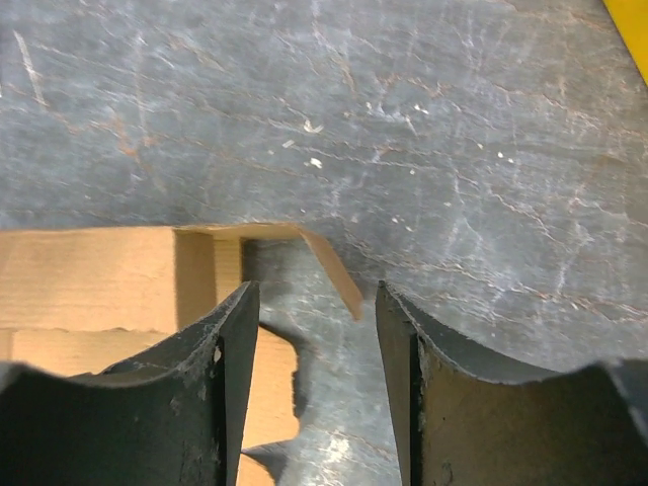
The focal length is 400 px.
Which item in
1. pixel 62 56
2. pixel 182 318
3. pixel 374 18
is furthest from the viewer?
pixel 62 56

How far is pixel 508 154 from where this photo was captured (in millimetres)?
247

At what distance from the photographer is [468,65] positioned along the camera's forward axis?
25.4 centimetres

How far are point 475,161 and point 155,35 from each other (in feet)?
0.793

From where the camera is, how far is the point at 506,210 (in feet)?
0.806

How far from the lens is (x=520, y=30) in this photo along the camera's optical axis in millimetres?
251

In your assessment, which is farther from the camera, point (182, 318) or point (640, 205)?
point (640, 205)

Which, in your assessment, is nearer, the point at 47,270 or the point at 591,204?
the point at 47,270

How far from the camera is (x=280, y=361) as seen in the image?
9.69 inches

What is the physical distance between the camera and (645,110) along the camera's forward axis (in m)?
0.238

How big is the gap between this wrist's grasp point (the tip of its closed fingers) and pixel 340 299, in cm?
10.9

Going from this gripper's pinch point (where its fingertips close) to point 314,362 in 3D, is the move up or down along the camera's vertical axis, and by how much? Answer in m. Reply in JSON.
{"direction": "down", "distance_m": 0.059}

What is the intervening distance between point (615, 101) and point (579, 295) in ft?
0.397

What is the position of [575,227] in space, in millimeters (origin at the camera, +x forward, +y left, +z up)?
(240, -155, 10)

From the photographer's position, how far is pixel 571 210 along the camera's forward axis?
24.1 cm

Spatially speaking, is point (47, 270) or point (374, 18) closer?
point (47, 270)

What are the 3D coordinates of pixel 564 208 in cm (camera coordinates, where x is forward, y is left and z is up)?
(24.1, -14.9, 2.2)

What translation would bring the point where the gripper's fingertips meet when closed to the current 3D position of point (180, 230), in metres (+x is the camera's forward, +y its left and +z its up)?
(0.031, 0.062, 0.024)

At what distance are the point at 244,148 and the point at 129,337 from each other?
15.2 centimetres

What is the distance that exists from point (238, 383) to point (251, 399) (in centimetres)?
15.2

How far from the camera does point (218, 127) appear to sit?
274 mm

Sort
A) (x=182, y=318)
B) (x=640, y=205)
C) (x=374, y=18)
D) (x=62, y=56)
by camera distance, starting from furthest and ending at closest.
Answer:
1. (x=62, y=56)
2. (x=374, y=18)
3. (x=640, y=205)
4. (x=182, y=318)

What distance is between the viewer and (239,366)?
112mm

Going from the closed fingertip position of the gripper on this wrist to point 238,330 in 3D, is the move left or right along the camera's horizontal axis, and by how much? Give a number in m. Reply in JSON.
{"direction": "left", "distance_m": 0.021}

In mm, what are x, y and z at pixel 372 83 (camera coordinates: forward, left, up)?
(261, -33, 106)

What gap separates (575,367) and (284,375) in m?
0.176

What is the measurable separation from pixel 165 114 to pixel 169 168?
0.128 ft
